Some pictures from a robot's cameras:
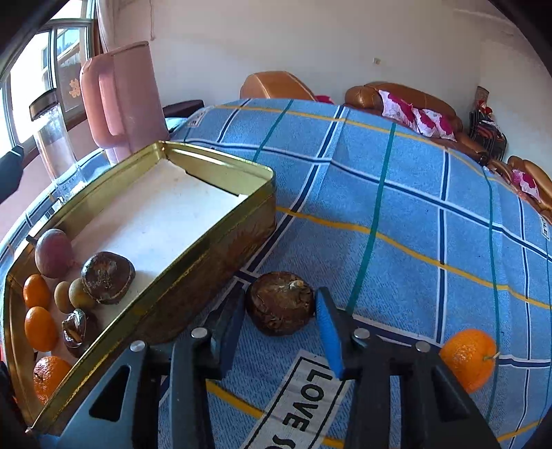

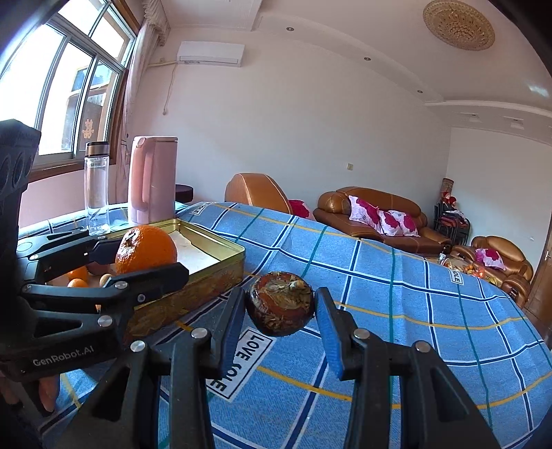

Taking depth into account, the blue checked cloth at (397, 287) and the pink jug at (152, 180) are 55 cm apart.
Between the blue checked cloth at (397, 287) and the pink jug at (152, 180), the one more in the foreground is the blue checked cloth.
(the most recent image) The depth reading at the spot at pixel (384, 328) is 25 cm.
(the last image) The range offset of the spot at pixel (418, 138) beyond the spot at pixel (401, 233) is 44 cm.
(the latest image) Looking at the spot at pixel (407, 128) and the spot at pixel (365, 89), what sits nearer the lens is the spot at pixel (365, 89).
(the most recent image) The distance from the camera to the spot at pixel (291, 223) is 46 cm.
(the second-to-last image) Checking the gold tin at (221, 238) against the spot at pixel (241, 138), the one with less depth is the gold tin at (221, 238).
